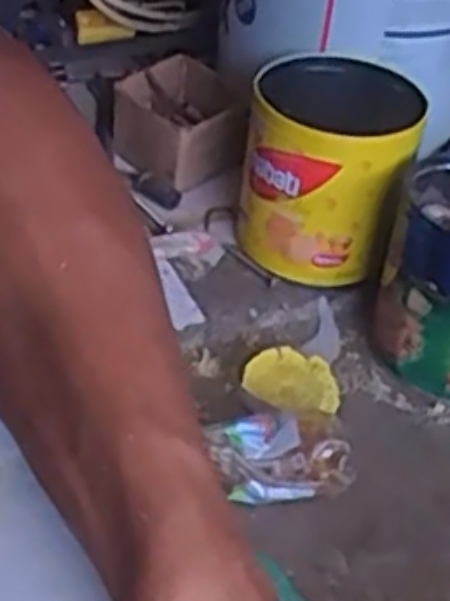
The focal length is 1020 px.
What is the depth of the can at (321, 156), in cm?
93.0
